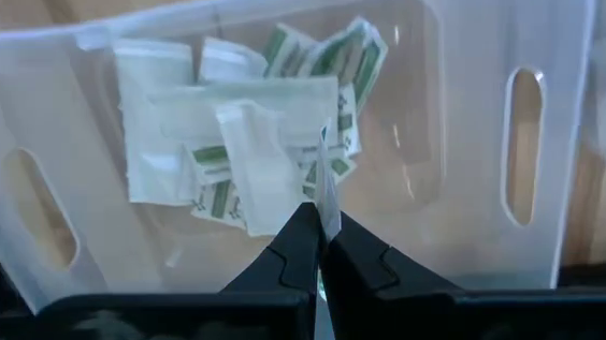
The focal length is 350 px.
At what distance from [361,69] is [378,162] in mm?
51

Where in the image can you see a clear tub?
(465, 58)

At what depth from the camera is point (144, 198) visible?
0.194 metres

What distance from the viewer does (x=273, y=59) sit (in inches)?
6.39

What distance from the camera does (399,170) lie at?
18.9 cm

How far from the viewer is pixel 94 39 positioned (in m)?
0.169

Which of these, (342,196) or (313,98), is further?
(342,196)

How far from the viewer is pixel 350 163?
0.176 m

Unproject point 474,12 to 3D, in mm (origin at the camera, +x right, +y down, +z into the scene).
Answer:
(76, -70, 156)

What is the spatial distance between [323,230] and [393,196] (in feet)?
0.378

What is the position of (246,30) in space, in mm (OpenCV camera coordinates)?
(-27, -66, 163)

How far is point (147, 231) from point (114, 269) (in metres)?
0.045

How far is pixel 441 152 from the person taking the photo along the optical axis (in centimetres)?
18.4

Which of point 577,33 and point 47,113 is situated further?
point 47,113

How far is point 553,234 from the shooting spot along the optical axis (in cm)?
20.0

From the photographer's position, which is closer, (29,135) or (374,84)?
(374,84)

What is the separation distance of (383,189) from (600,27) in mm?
118

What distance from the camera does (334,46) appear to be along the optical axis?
161 mm

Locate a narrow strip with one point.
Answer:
[328, 190]
